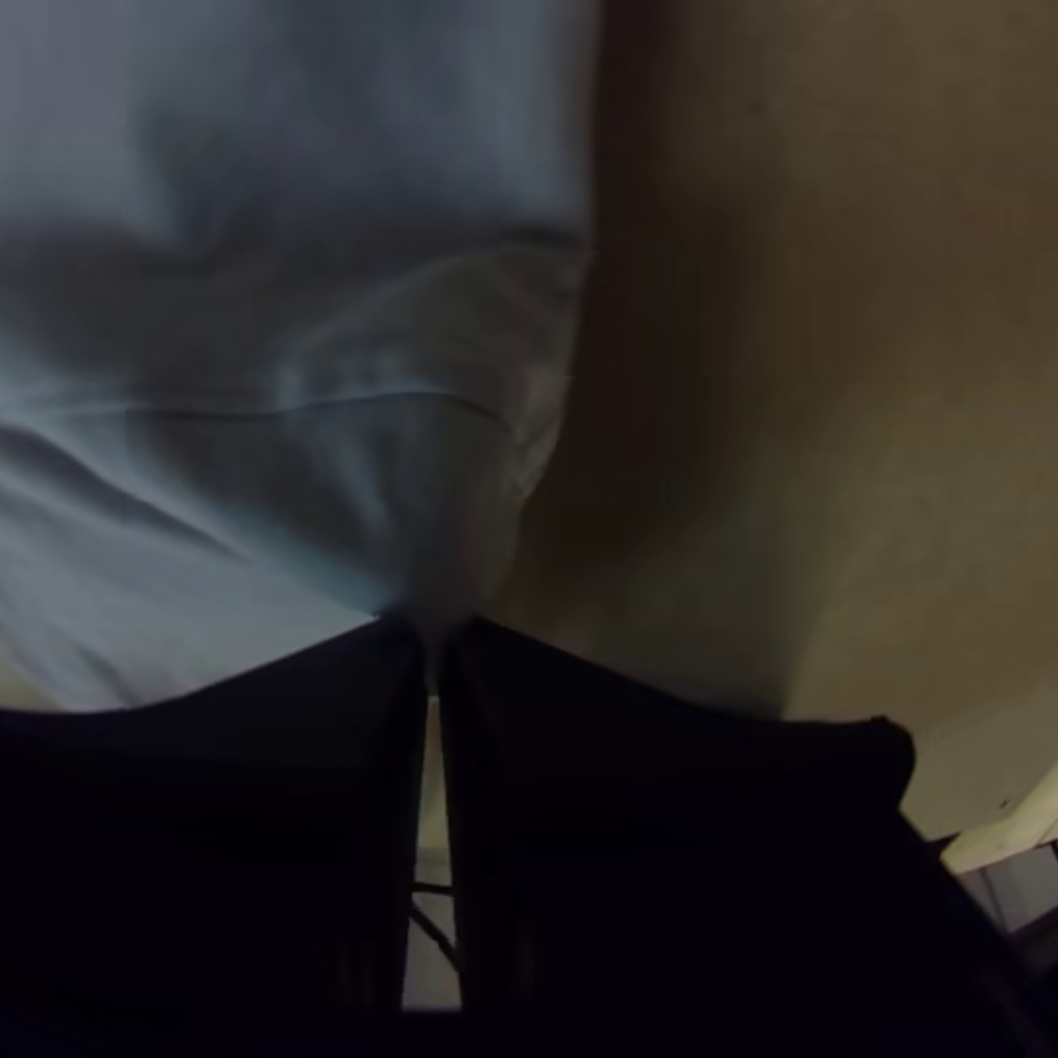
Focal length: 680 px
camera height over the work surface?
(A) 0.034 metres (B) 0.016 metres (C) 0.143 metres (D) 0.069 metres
(C) 0.143 metres
